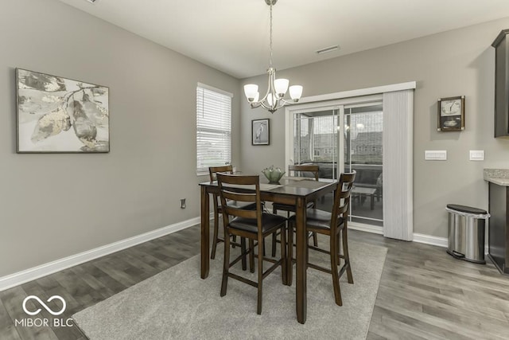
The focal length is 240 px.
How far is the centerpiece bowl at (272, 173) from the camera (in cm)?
248.0
